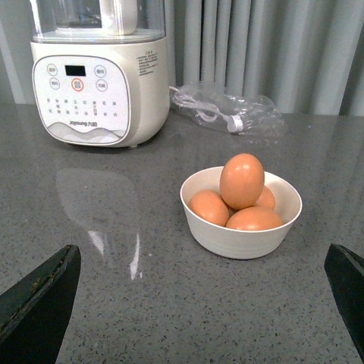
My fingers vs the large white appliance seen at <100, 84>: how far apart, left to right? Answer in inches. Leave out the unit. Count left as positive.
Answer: 4.3
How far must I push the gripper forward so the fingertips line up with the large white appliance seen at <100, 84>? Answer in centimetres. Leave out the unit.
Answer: 35.8
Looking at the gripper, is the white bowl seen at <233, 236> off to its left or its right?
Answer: right
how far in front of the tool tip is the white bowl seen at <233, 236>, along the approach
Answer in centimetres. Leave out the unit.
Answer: 12.7
